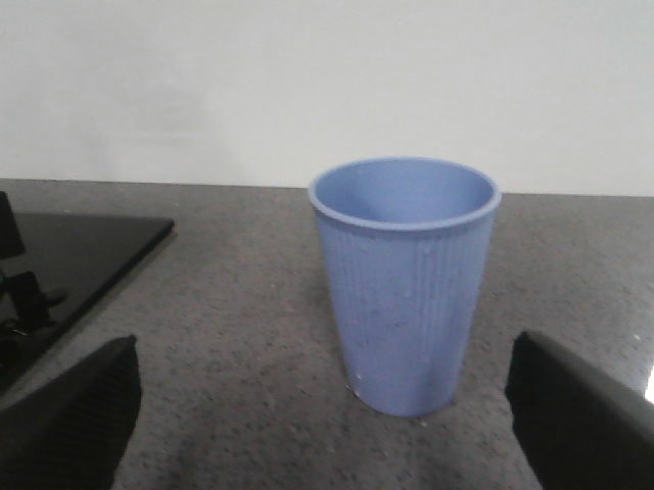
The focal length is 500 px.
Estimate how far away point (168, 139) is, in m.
0.524
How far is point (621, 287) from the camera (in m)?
0.334
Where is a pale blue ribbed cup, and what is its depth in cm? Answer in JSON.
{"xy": [407, 336], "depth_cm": 21.1}
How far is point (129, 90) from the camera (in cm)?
50.7
